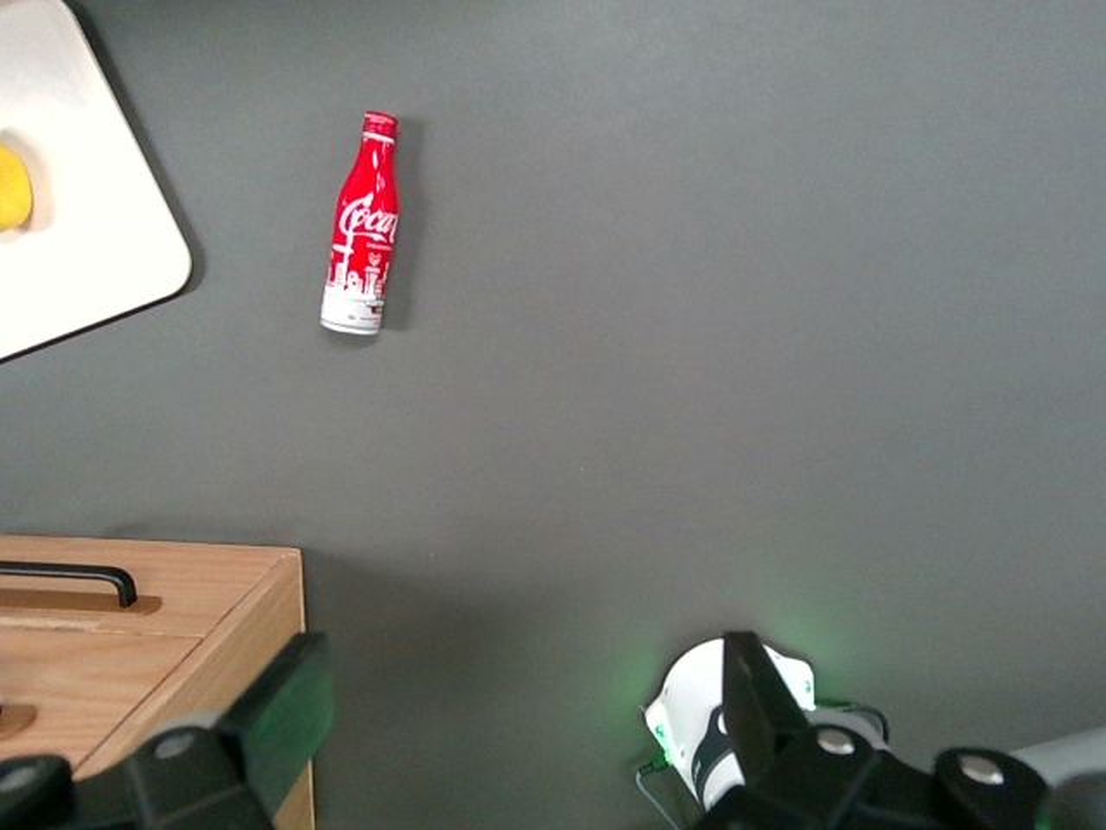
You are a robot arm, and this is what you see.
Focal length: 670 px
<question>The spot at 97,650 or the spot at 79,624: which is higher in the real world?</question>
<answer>spot at 97,650</answer>
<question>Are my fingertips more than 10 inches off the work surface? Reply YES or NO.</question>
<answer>YES</answer>
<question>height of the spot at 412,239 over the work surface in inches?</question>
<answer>0.0</answer>
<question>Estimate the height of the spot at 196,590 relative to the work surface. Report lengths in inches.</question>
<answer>3.4</answer>
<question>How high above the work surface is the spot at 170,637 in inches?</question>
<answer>6.1</answer>
